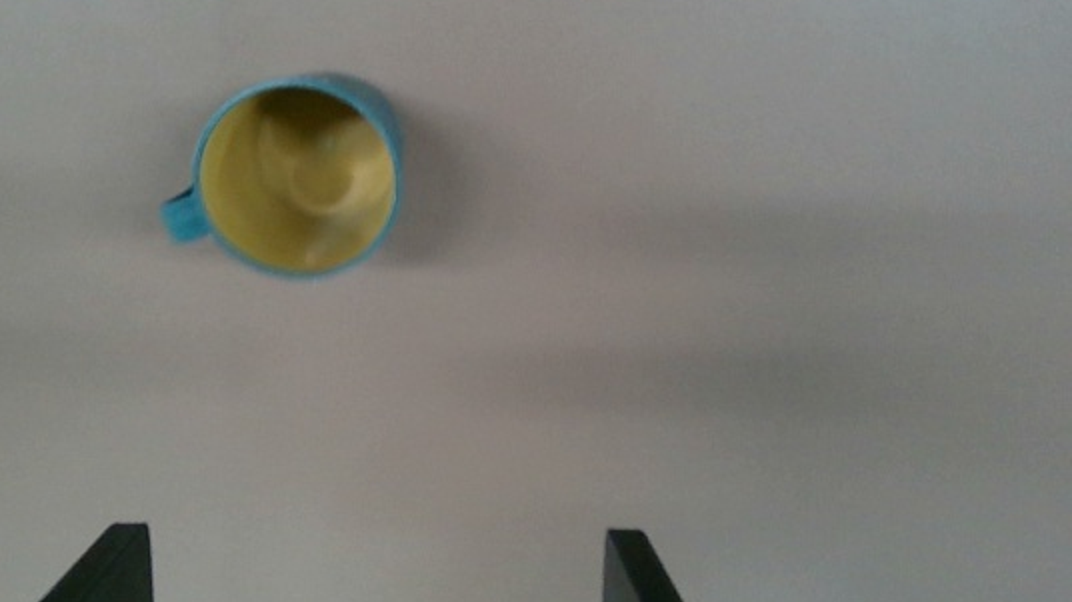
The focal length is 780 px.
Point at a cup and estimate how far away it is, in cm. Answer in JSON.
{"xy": [297, 163], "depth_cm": 40.4}
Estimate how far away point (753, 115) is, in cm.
39.5
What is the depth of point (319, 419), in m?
0.45
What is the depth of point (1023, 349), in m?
0.43
